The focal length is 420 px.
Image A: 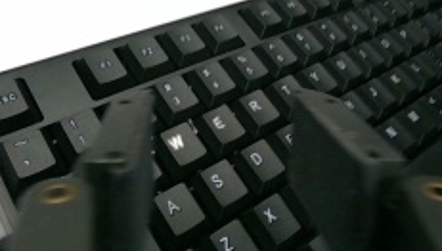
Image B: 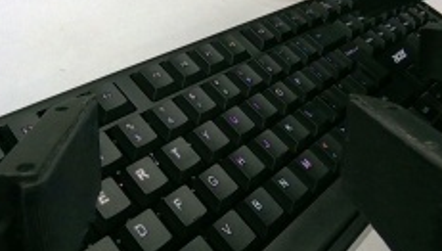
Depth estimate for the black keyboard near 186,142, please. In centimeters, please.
18.2

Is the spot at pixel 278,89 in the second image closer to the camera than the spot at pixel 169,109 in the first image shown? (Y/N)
N.

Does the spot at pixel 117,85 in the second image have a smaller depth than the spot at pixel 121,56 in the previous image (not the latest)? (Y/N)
N.

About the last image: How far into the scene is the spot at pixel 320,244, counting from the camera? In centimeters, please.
17.8

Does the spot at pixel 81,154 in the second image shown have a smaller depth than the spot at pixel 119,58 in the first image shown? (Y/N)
Y.

